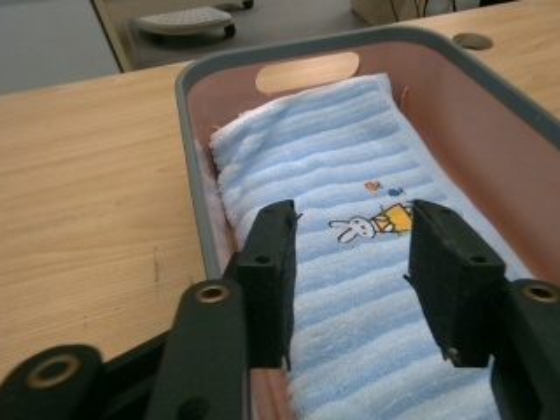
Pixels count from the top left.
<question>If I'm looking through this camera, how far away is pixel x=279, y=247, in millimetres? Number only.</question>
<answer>81</answer>
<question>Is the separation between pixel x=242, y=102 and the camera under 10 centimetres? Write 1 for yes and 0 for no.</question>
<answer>0</answer>
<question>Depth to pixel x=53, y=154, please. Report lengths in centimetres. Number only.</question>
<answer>34.6</answer>
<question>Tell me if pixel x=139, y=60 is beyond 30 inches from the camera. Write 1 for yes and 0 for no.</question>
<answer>1</answer>
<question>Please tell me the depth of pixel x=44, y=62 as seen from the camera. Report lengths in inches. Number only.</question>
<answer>47.9</answer>
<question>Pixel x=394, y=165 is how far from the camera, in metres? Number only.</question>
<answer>0.275</answer>
